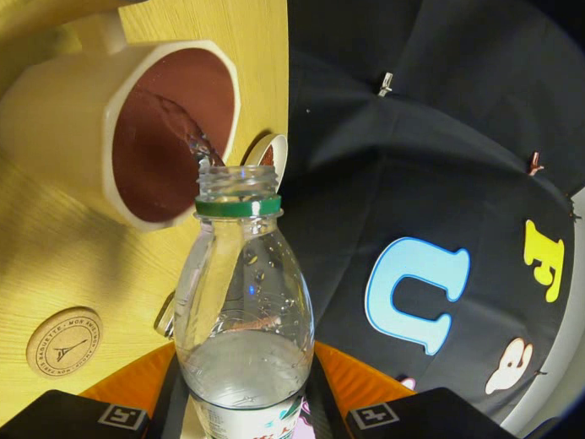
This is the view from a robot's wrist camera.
Range to the bottle at (244, 313)? Round it. Say it as you would aloud. -> Nine centimetres.
What's the range from the camera to pixel (46, 259)? Round it. Say it as you would aloud. -> Fifteen centimetres.
Compare the depth of pixel (303, 350) and pixel (391, 66); which is closer to the camera? -> Pixel (303, 350).
quick check: pixel (324, 108) or pixel (232, 366) closer to cam? -> Pixel (232, 366).
Distance of pixel (349, 143) from the lens? Round it. Say it as you would aloud. -> Ninety-two centimetres.
Depth reading at pixel (293, 359)? Round it. Say it as you would aloud. -> Ten centimetres.
How long would a straight line from pixel (391, 66) to the bottle at (244, 313) be? Round it. Say it as you would aloud. -> One hundred six centimetres.
